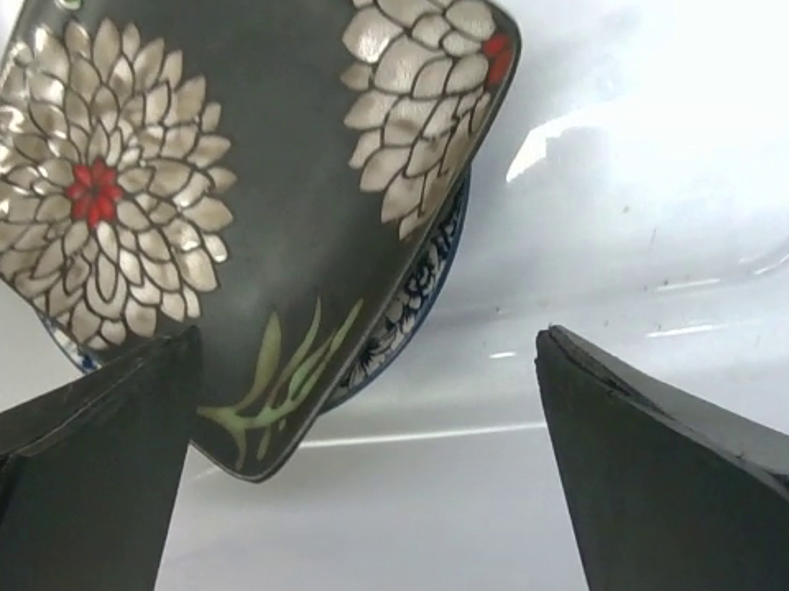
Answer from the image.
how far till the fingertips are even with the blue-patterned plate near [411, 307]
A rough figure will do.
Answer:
6 cm.
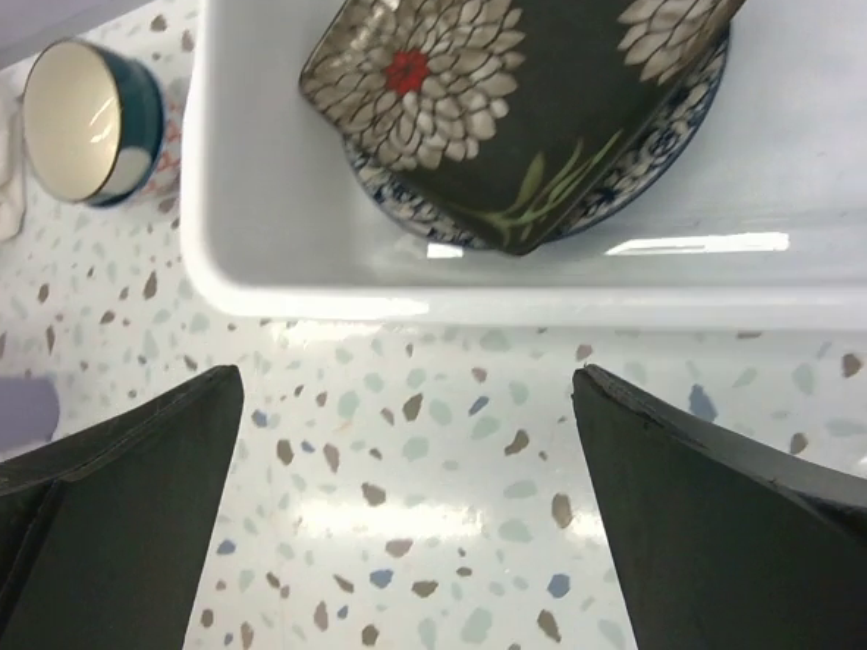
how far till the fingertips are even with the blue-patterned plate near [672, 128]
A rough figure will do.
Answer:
16 cm.
